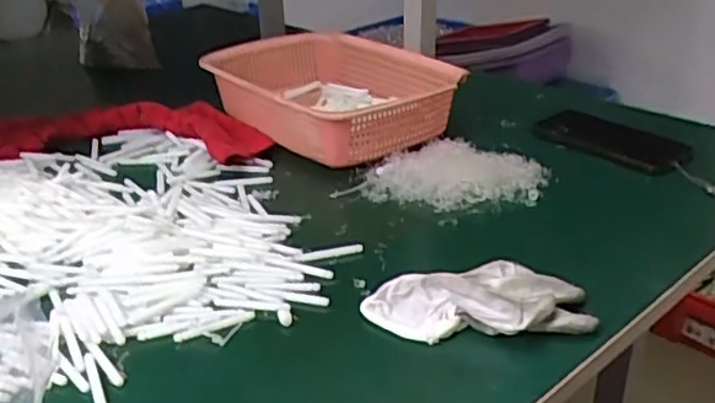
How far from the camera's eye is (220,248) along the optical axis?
581 millimetres

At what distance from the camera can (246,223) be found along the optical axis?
2.019ft

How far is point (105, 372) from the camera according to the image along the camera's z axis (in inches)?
18.29

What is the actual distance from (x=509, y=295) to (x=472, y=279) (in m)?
0.028

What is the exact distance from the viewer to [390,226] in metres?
0.632

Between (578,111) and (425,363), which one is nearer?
(425,363)

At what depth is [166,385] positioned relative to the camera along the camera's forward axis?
457mm

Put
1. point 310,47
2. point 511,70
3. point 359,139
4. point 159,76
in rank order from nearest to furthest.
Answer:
point 359,139
point 310,47
point 159,76
point 511,70

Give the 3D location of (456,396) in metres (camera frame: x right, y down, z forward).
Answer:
(0.062, 0.123, 0.446)

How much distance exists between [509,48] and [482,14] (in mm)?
291

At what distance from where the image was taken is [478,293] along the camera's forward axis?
0.480 m

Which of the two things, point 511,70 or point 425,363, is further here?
point 511,70

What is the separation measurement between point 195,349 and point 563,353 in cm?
24.9

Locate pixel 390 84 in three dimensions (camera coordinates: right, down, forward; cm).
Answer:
(3.9, -14.2, 85.7)

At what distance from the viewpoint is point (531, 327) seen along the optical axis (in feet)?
1.574

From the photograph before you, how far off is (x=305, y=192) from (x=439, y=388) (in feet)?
0.926

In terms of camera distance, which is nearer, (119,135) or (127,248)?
(127,248)

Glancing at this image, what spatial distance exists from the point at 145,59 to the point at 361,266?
0.610 meters

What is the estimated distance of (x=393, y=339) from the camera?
0.490 meters

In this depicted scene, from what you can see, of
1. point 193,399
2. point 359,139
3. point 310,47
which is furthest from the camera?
point 310,47

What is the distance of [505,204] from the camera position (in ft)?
2.131

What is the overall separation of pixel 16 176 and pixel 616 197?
586 mm

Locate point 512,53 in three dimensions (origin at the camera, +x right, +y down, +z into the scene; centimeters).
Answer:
(37.5, -35.7, 170.6)
